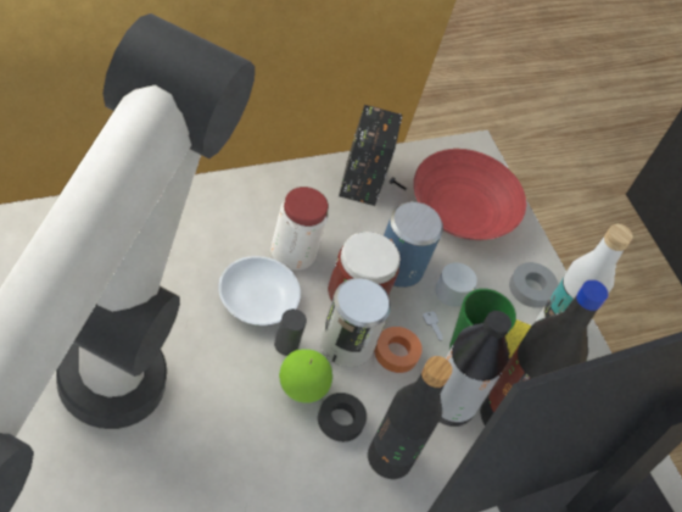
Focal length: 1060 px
How much distance lies between the monitor at [624, 433] and the can at [413, 239], point to point?
Answer:
Approx. 0.39 metres
Compare the depth of the can at [413, 239] and the monitor at [624, 433]. Which is farther?
Answer:
The can
How far off is the point at [413, 432] from the jar at [300, 228]?
Answer:
Approx. 0.33 metres
From where the camera stands, is the point at [344, 179] or the point at [613, 505] closer?
Answer:
The point at [613, 505]
How far into the scene is the point at [569, 255], counting from the camera?
Answer:
Approx. 2.62 metres
